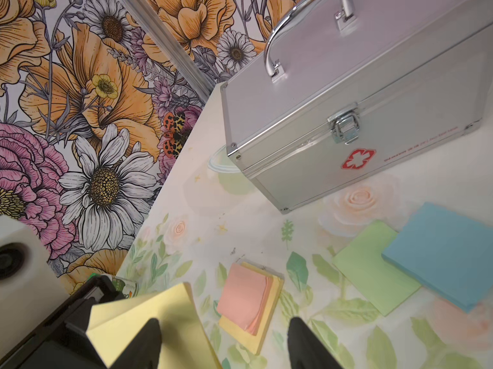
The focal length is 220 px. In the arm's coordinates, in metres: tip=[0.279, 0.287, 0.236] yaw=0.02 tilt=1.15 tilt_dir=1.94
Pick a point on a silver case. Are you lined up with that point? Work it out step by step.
Silver case: pixel (407, 66)
Going straight down, the gripper lands at: (347, 341)
Error right in the image: about 0.134 m
Error up in the image: about 0.201 m
Image right, in the arm's axes = (cos(yaw), sin(yaw)) = (cos(0.02), sin(0.02)) = (1.000, 0.020)
Image up, in the arm's axes = (-sin(yaw), cos(yaw)) = (-0.020, 1.000)
Move = error right * image right + error up * image up = 0.134 * (1.000, 0.020) + 0.201 * (-0.020, 1.000) = (0.130, 0.204) m
Goal = tip + move = (0.279, 0.287) + (0.130, 0.204) = (0.409, 0.491) m
Length of the move = sqrt(0.130^2 + 0.204^2) = 0.242 m
Lined up (within 0.02 m)? 0.242 >= 0.02, so no
